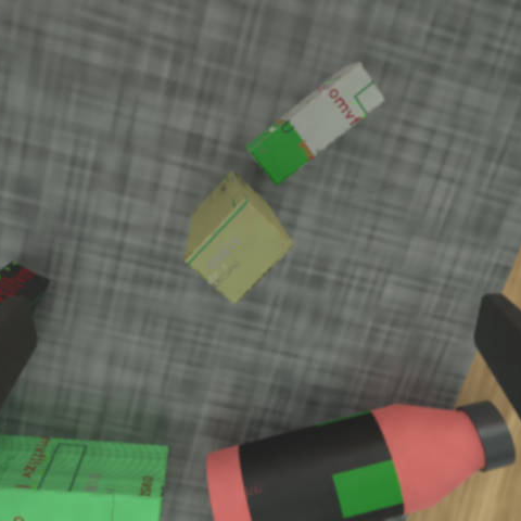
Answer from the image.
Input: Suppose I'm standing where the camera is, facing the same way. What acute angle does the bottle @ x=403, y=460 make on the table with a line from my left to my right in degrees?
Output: 14
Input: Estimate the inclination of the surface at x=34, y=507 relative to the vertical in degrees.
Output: 90
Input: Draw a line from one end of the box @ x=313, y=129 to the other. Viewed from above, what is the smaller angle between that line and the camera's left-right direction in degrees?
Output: 38
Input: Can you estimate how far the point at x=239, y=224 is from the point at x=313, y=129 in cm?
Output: 6.5
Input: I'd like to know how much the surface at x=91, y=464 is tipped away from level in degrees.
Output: 90
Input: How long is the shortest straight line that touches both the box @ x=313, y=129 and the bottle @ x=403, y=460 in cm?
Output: 11.4
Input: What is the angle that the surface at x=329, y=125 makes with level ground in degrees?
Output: 0
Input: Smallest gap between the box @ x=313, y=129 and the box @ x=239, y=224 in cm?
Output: 0.8
